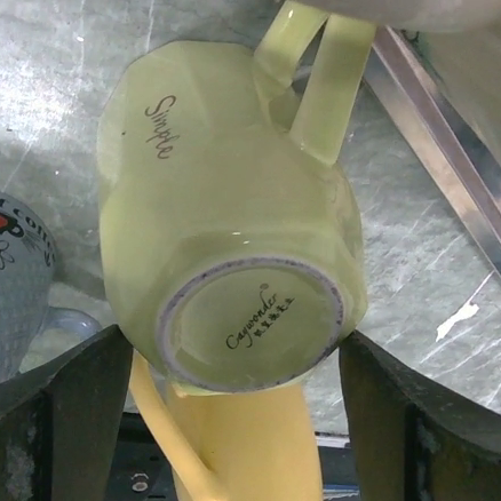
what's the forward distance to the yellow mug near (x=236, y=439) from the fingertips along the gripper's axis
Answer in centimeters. 0.7 centimeters
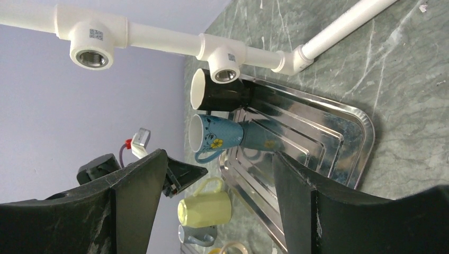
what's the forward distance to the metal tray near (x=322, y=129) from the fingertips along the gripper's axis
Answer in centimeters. 13.0 centimeters
